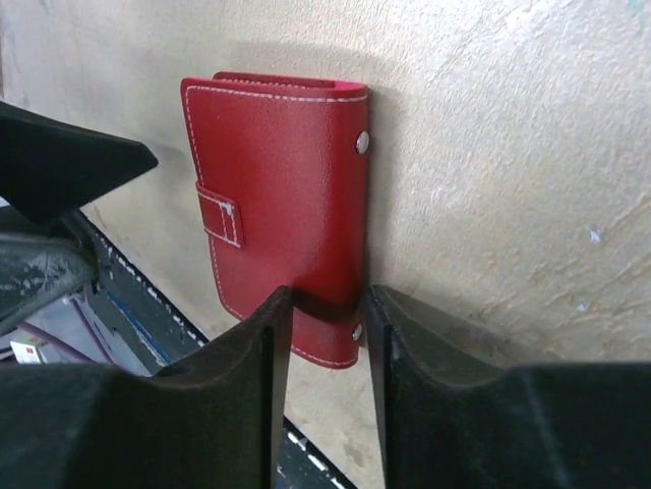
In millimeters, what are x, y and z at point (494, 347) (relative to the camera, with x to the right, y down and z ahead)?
(51, 31, 124)

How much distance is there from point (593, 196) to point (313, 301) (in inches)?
3.68

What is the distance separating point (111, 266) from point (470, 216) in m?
0.349

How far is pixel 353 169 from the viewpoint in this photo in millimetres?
124

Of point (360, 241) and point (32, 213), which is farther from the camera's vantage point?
point (32, 213)

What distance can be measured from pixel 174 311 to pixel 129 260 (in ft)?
0.238

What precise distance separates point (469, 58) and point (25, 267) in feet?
0.460

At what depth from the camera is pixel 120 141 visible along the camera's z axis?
0.184 m

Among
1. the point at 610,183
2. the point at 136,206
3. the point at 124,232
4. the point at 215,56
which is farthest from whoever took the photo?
the point at 124,232

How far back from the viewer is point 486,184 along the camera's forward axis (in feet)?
0.357

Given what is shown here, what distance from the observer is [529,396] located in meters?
0.032

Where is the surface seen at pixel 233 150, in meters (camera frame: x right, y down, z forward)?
(-0.035, -0.035, 0.142)

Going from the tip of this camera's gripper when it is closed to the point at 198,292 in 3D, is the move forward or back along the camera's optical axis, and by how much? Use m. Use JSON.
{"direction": "forward", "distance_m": 0.112}

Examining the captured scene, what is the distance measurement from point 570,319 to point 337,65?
102mm

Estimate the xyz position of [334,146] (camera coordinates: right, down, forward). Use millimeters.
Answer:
(1, -30, 118)

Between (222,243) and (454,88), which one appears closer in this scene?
(454,88)

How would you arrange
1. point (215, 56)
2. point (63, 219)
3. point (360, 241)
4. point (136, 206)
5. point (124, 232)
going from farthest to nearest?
point (63, 219), point (124, 232), point (136, 206), point (215, 56), point (360, 241)

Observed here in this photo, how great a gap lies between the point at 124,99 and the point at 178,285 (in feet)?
0.409

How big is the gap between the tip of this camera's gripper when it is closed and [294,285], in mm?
14

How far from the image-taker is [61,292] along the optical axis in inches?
5.07

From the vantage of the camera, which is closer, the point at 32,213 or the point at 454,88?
the point at 454,88

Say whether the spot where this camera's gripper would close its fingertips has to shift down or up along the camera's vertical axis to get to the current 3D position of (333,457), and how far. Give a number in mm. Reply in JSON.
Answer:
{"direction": "down", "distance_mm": 98}

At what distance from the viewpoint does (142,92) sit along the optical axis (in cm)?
22.2

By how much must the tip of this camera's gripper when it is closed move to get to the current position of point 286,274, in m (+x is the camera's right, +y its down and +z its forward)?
(-0.016, -0.006, 0.003)

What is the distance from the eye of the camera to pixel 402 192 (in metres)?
0.128

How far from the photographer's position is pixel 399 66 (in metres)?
0.114

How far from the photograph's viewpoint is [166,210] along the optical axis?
0.252 m
